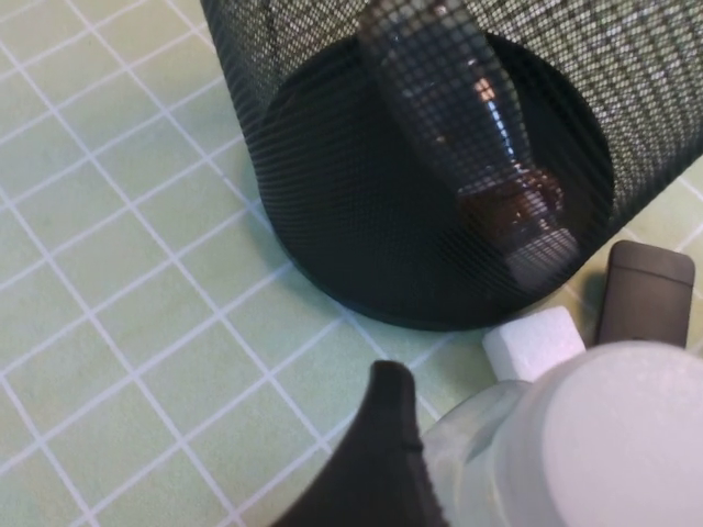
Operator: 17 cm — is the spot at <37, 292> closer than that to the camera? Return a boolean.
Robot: false
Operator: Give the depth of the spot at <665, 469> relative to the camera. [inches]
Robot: about 3.7 in
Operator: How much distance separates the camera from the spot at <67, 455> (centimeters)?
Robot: about 30.4 cm
